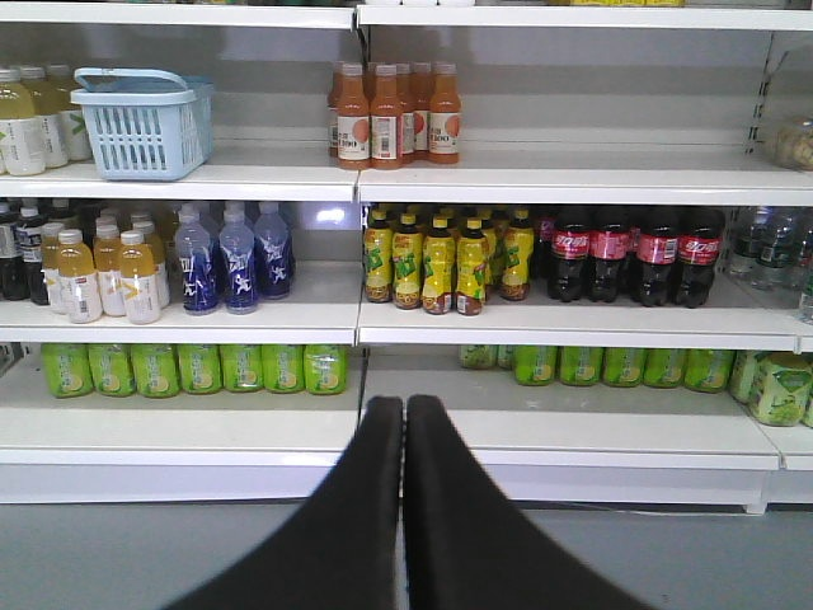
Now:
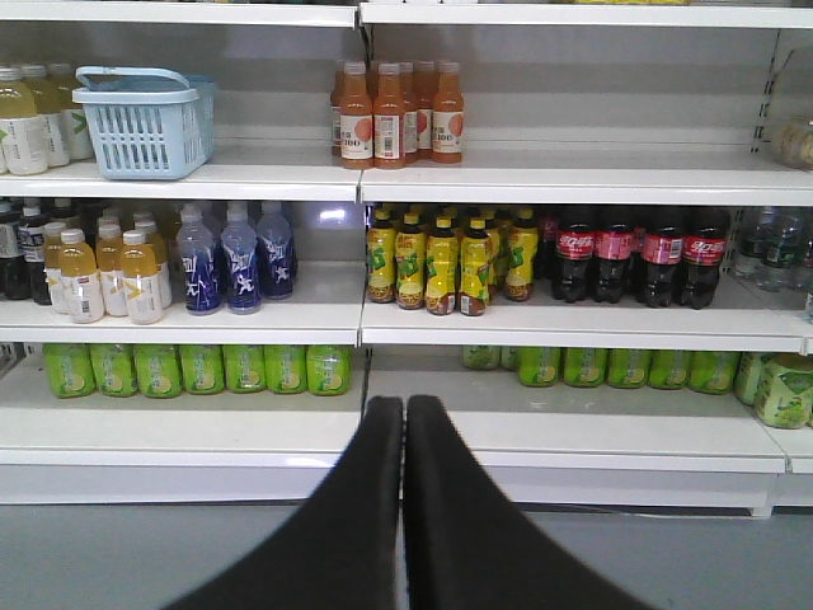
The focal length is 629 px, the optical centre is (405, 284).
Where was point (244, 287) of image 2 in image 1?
[242, 287]
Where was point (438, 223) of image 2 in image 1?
[435, 223]
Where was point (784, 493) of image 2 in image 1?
[778, 490]
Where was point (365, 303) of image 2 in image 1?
[362, 302]
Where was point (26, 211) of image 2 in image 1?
[24, 212]
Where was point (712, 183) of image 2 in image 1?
[706, 184]
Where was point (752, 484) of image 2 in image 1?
[746, 481]
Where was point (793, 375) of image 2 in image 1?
[786, 373]
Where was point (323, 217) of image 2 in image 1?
[320, 218]
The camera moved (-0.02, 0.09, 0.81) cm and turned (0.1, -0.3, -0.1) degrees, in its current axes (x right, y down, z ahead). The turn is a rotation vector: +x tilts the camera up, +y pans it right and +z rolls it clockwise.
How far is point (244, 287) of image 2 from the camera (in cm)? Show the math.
In image 1: (242, 287)
Lens distortion: small
Corrected for the turn = (242, 287) rotated by (-0.1, 0.3, 0.1) degrees = (246, 288)
Parallax in x = 246 - 244 = 2 px, too small to triangulate
Estimated depth ≈ 130.4 cm
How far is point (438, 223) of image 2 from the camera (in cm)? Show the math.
In image 1: (435, 223)
Lens distortion: small
Corrected for the turn = (435, 223) rotated by (-0.1, 0.3, 0.1) degrees = (438, 224)
Parallax in y = 224 - 223 = 1 px, too small to triangulate
Estimated depth ≈ 126.1 cm
